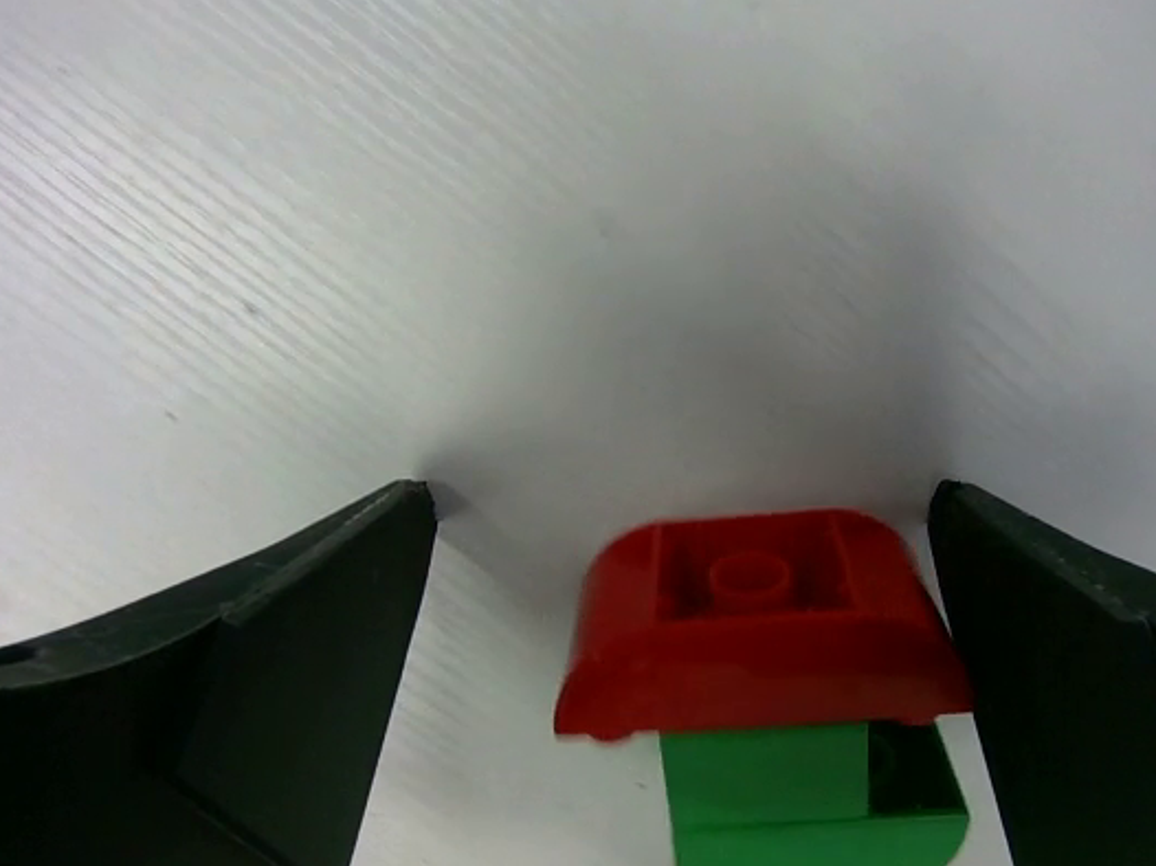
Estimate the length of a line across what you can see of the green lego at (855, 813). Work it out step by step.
Physical span ≈ 4.6 cm
Endpoints: (670, 826), (966, 806)
Span in pixels = sqrt((966 - 670)^2 + (826 - 806)^2) = 297 px
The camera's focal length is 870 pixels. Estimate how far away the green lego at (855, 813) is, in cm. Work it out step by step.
Depth = focal length * physical span / span in pixels = 870 * 4.6 / 297 = 13.5 cm
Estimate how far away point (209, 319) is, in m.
0.142
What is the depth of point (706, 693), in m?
0.120
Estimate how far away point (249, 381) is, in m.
0.145
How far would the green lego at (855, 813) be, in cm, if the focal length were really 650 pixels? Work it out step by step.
Depth = focal length * physical span / span in pixels = 650 * 4.6 / 297 = 10.1 cm
